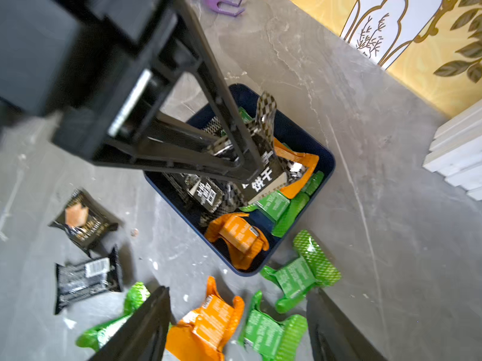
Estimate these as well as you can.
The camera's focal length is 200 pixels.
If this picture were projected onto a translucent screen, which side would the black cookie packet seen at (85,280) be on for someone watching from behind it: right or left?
right
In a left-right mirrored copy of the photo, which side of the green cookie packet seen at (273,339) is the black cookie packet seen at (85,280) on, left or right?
right
